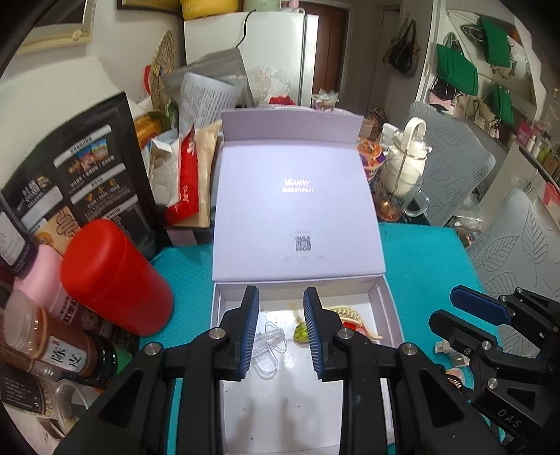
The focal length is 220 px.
| estimated depth of the spot at x=221, y=131 | 31.0 cm |
| deeper object, the red cup at x=112, y=276 vs the green lollipop at x=300, y=332 | The green lollipop |
| z offset the spot at x=179, y=65 from the spot at x=150, y=148 | 29.9 cm |
